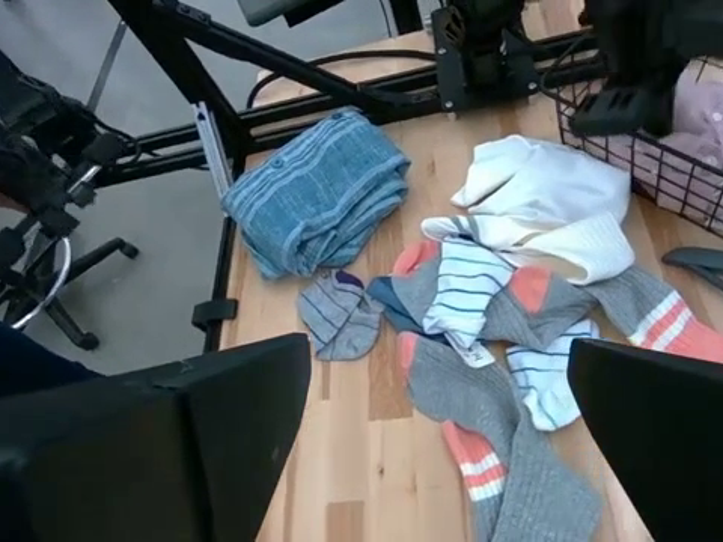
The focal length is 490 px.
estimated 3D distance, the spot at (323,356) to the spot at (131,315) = 141.3 centimeters
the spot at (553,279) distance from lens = 46.5 centimeters
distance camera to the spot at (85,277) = 190.3 centimeters
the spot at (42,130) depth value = 68.9 centimeters
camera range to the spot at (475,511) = 42.2 centimeters
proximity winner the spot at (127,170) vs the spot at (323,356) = The spot at (323,356)
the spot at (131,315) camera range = 174.0 centimeters
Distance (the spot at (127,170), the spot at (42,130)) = 12.4 centimeters
